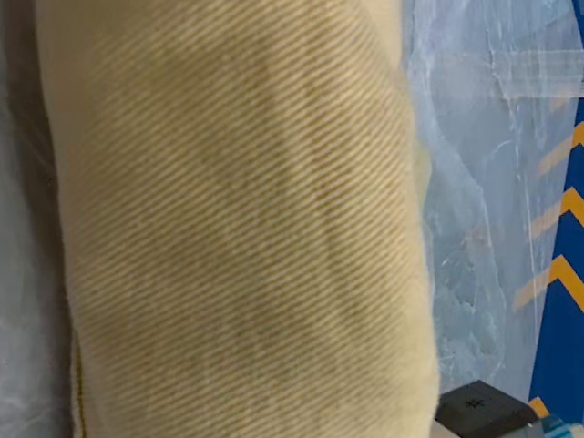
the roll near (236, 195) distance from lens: 11.3cm.
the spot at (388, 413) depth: 12.1cm.
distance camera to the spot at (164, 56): 10.9cm.
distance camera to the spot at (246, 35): 10.6cm.
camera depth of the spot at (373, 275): 11.4cm.
